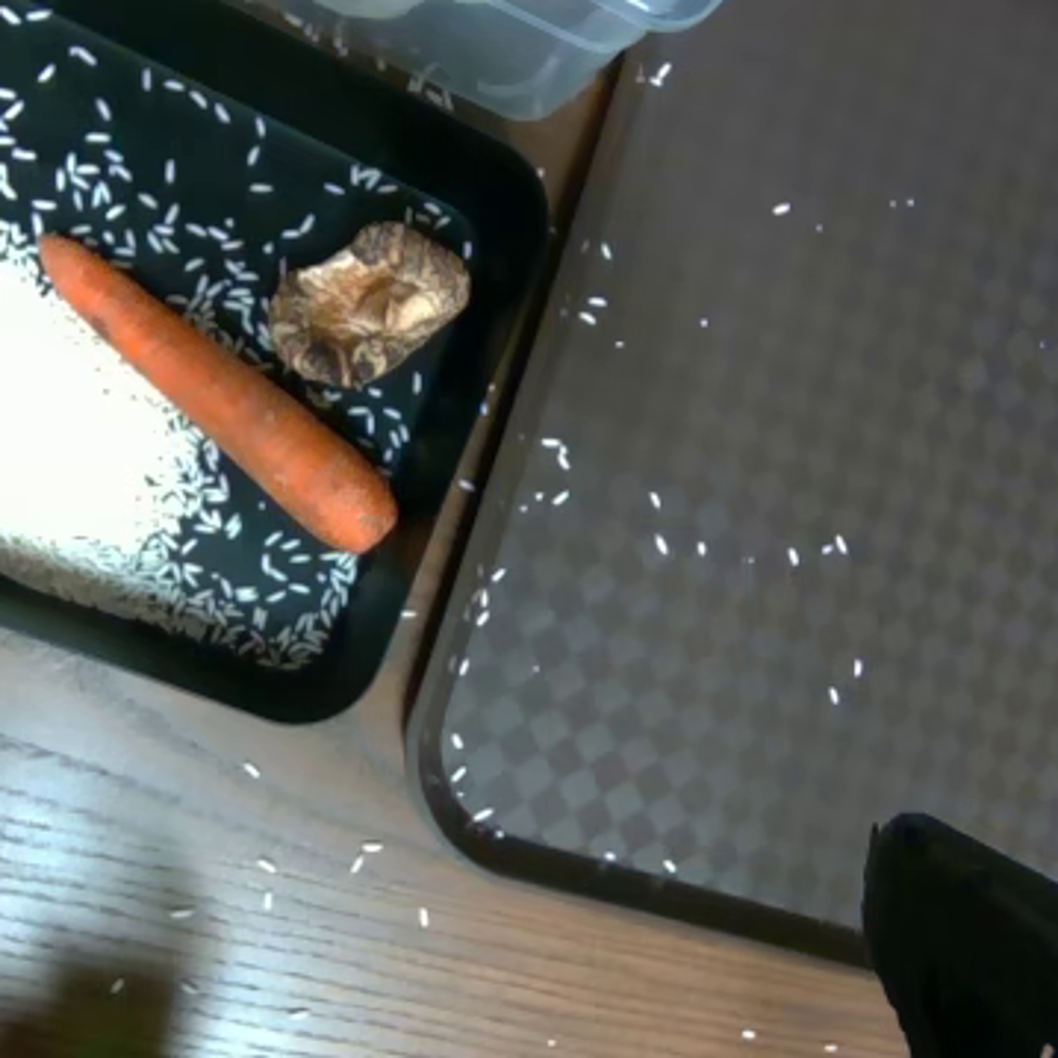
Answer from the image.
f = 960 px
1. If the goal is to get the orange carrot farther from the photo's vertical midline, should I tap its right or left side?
right
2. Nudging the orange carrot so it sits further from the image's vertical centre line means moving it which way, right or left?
left
